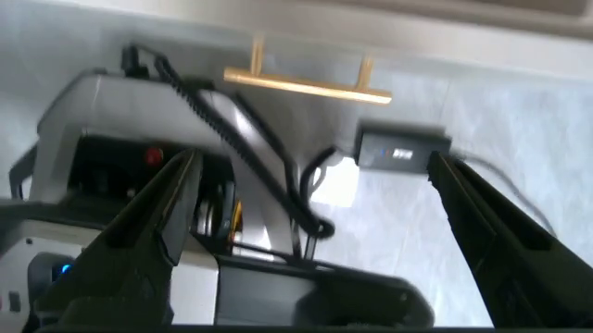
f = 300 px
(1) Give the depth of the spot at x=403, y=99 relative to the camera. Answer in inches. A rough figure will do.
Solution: 27 inches
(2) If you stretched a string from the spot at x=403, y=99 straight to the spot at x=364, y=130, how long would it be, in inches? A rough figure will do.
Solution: 4 inches
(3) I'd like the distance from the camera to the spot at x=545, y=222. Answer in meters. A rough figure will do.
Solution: 0.78 meters
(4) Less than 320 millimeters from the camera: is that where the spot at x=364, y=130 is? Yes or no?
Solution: no
